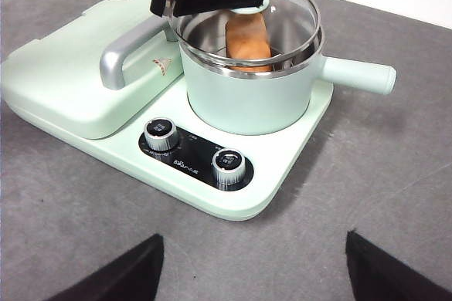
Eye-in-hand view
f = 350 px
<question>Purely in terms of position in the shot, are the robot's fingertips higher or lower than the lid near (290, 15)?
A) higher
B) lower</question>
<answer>B)</answer>
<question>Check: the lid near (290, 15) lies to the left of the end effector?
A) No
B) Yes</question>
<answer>A)</answer>
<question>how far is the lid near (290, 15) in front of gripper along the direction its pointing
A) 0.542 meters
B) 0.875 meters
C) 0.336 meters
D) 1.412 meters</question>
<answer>C)</answer>
